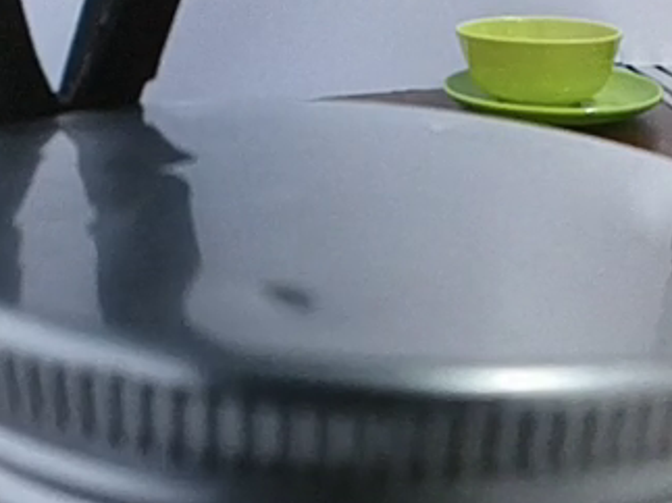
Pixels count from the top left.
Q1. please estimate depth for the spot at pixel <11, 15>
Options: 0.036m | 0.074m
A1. 0.074m

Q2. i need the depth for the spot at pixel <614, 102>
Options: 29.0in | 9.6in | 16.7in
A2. 16.7in

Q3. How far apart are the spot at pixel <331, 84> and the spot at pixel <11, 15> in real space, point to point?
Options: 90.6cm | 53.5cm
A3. 53.5cm

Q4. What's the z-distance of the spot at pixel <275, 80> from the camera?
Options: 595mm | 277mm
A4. 595mm

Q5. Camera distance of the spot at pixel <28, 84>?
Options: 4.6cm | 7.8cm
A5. 7.8cm

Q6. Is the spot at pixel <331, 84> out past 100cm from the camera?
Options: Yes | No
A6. No

